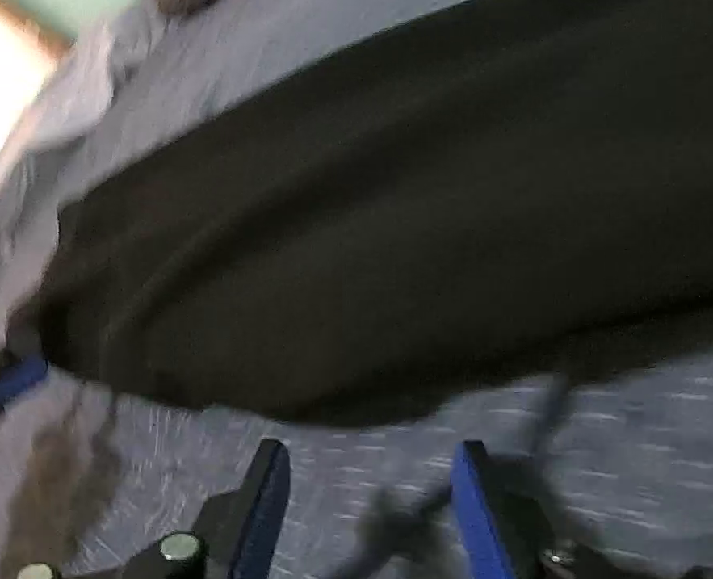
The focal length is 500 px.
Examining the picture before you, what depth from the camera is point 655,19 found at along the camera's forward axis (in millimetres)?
167

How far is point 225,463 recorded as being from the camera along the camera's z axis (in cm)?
19.5

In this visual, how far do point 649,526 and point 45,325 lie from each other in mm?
330

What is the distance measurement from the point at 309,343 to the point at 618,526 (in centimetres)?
11.3

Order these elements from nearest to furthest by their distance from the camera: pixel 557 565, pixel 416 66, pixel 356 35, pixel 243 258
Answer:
pixel 557 565, pixel 243 258, pixel 416 66, pixel 356 35

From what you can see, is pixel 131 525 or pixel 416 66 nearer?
pixel 131 525

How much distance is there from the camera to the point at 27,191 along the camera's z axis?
2.884ft

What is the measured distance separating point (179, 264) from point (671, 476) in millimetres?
191

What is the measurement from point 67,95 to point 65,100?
0.093 ft

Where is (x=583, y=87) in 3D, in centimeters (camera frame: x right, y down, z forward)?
(8.5, -7.9, 16.5)

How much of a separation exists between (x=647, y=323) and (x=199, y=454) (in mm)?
188

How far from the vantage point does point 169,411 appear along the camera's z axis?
0.794 feet

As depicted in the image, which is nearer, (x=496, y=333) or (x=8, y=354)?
(x=496, y=333)

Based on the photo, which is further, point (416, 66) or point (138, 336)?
point (416, 66)

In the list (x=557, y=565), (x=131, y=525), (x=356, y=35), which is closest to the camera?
(x=557, y=565)

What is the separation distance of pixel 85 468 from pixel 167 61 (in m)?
0.88

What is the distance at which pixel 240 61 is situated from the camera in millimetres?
520

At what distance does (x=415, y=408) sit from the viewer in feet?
0.51

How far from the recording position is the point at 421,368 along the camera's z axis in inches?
5.98

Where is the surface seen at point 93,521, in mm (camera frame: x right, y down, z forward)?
(-153, 130, 235)

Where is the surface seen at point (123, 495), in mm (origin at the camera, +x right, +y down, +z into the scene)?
(-128, 109, 233)

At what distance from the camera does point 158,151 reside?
376mm

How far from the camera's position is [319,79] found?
0.941 ft
